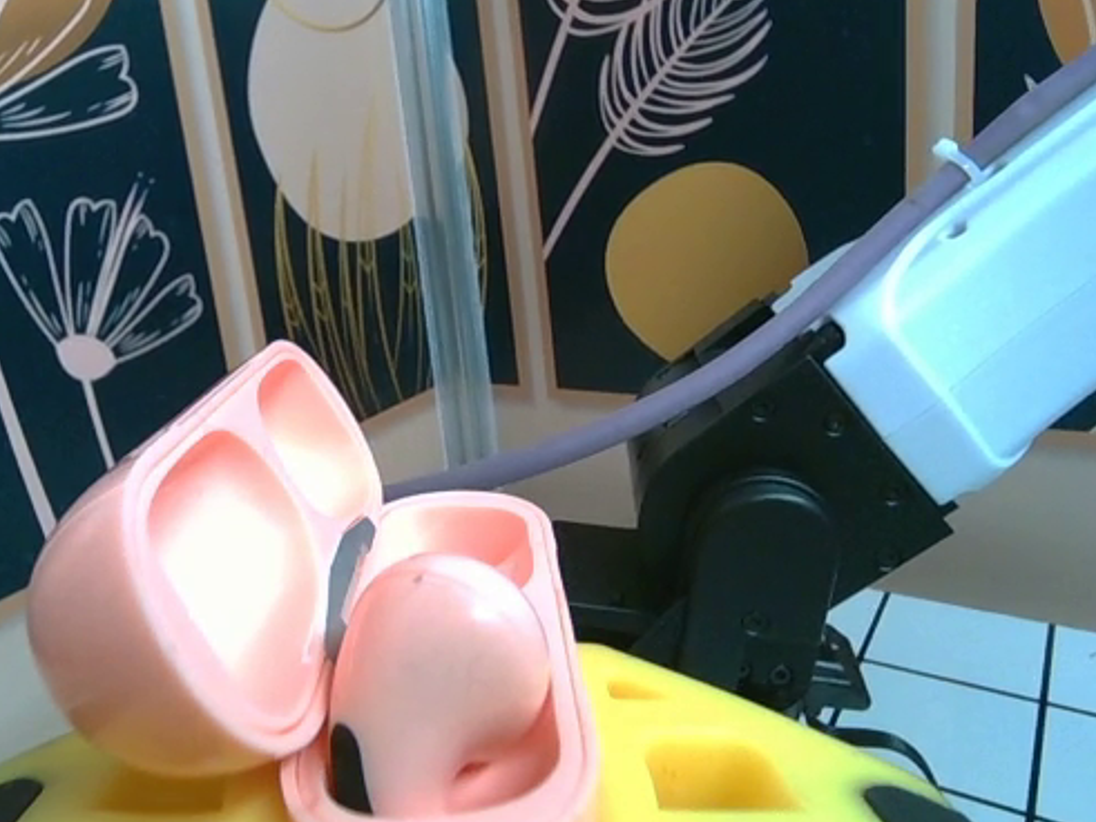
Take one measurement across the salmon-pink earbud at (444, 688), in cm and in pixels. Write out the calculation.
True size ≈ 1.6 cm
Opposite edges: (333, 673), (543, 703)
Size in pixels = √((543 − 333)² + (703 − 673)²) = 212 px
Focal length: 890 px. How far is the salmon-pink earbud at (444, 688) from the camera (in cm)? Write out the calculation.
Distance = focal length × true size ÷ size in pixels = 890 × 1.6 ÷ 212 = 6.7 cm
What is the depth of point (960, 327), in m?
0.20
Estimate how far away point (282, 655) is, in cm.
6.6
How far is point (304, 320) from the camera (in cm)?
75.6
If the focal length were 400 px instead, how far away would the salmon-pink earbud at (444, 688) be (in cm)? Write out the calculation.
Distance = focal length × true size ÷ size in pixels = 400 × 1.6 ÷ 212 = 3.0 cm
